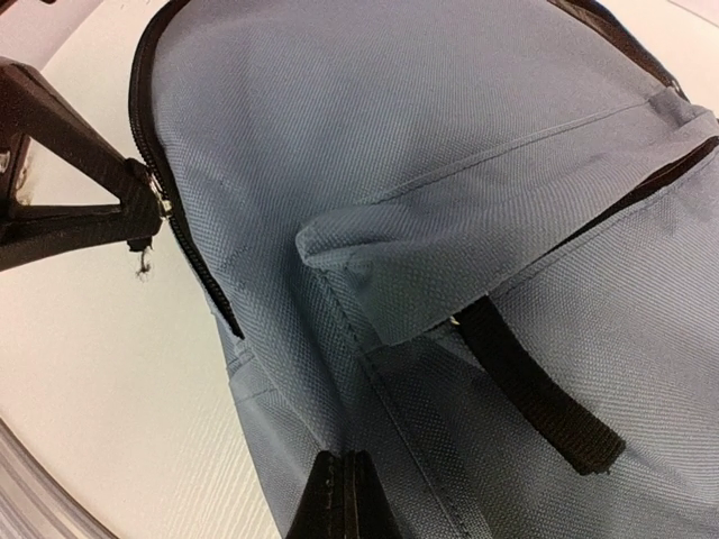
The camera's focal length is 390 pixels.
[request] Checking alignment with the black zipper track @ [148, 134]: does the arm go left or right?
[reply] Left.
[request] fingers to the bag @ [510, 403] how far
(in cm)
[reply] 7.9 centimetres.
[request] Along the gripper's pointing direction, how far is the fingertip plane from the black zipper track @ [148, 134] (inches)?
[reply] 3.1 inches.
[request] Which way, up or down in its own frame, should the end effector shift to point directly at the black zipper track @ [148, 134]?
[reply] Up.
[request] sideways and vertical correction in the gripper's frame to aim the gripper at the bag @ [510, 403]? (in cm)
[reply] 6.2 centimetres right, then 2.4 centimetres down.
